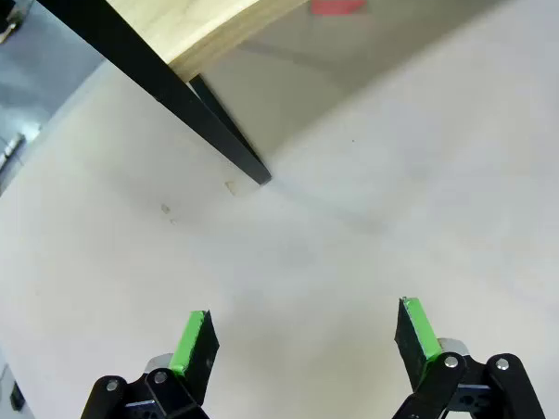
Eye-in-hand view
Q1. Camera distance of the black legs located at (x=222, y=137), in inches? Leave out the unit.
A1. 6.2

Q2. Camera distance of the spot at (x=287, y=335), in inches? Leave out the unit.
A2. 9.3

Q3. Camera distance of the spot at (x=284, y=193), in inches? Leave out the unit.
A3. 9.9

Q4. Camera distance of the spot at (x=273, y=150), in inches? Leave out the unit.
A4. 10.1

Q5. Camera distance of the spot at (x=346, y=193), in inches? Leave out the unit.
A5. 9.5

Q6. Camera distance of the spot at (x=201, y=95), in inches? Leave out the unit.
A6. 10.8

